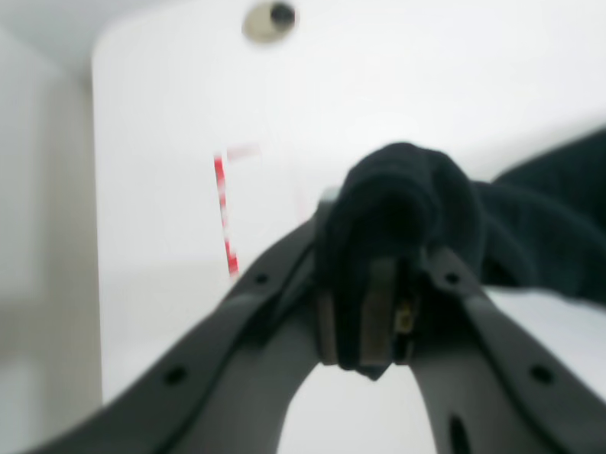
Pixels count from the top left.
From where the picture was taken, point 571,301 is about 27.9 cm away.
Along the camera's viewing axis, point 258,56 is 45.4 cm out.
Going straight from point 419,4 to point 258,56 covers 17.2 cm.
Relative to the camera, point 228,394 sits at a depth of 6.8 cm.
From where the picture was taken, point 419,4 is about 39.3 cm away.
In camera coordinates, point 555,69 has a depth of 32.6 cm.
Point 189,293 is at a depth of 41.2 cm.
